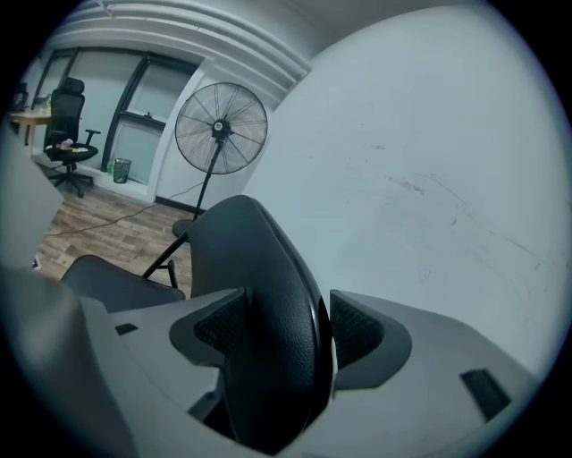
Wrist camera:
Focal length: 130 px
- the point at 360,225 camera depth (mm): 287
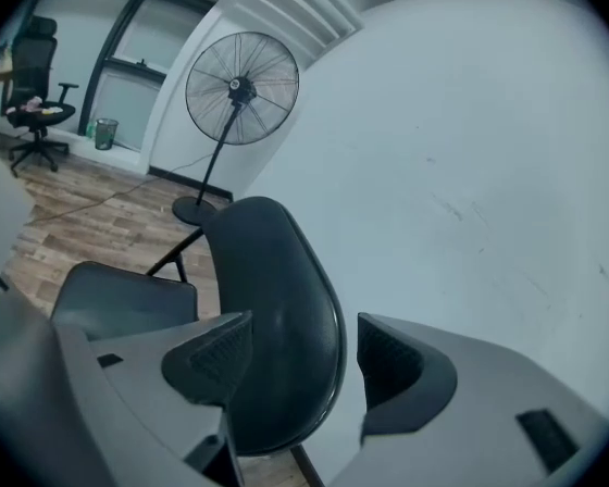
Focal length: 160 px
- the point at 348,100 camera depth (mm): 593
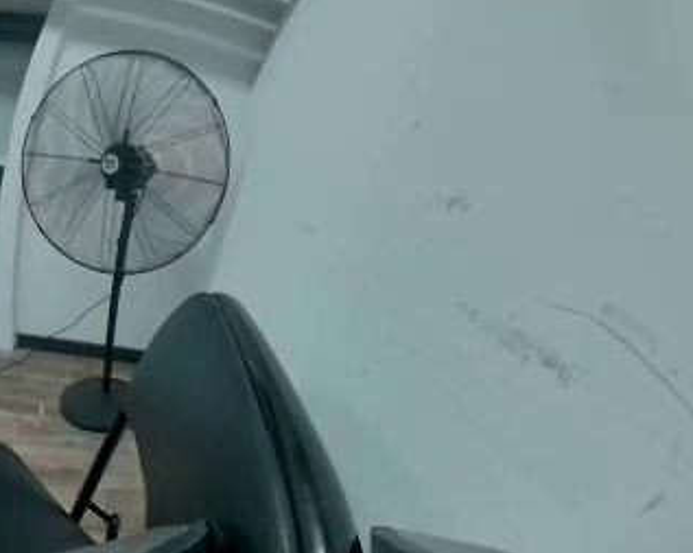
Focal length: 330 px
- the point at 287,486 camera depth (mm): 94
